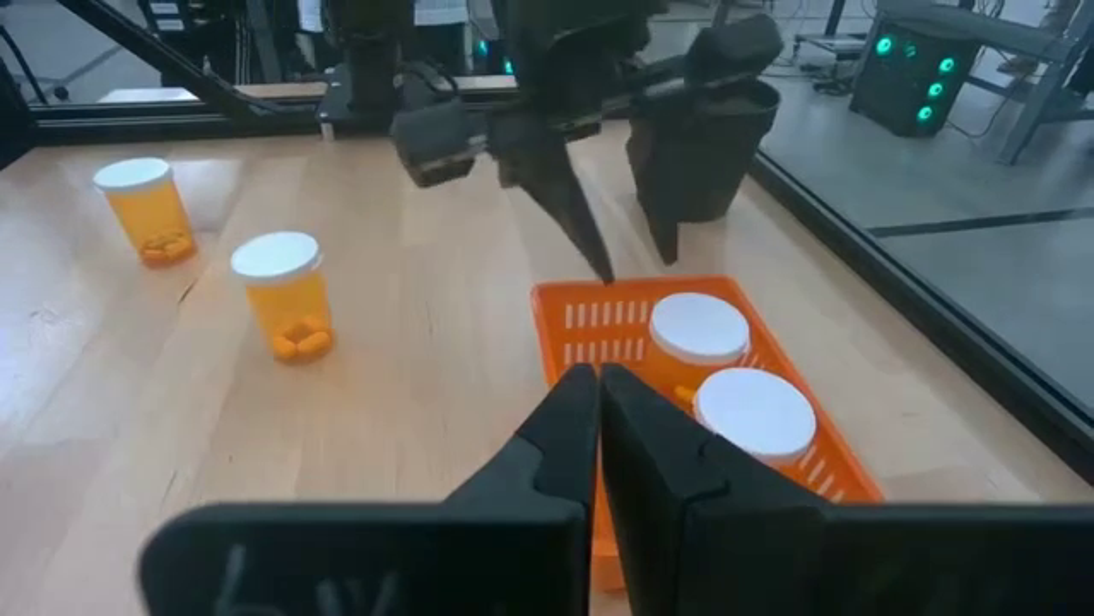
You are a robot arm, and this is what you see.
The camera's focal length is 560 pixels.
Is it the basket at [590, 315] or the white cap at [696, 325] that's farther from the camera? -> The basket
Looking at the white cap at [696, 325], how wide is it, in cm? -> 4.6 centimeters
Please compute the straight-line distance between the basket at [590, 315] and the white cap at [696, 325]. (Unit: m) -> 0.062 meters
